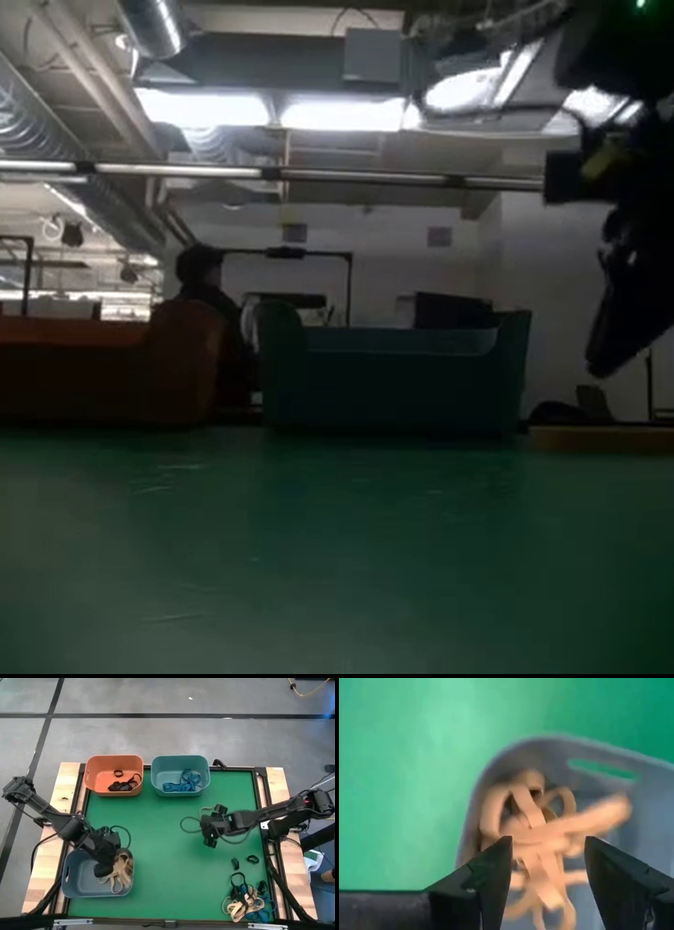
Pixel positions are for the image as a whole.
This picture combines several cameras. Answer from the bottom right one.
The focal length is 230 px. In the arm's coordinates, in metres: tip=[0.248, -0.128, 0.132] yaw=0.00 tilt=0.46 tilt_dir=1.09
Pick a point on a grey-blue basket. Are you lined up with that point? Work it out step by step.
Grey-blue basket: at (658, 811)
Going straight down, the gripper lands at: (502, 831)
Error right in the picture ≈ 0.129 m
Error up in the picture ≈ 0.020 m
Picture right, in the arm's axes = (cos(yaw), sin(yaw)) = (cos(0.00), sin(0.00)) = (1.000, 0.000)
Picture up, in the arm's axes = (-sin(yaw), cos(yaw)) = (0.000, 1.000)
Move = error right · picture right + error up · picture up = 0.129 · (1.000, 0.000) + 0.020 · (0.000, 1.000) = (0.129, 0.020) m
New position = tip + move = (0.248, -0.128) + (0.129, 0.020) = (0.377, -0.108) m
Distance to move = √(0.129² + 0.020²) = 0.131 m
Lined up (within 0.02 m)? 0.131 ≥ 0.02, so no
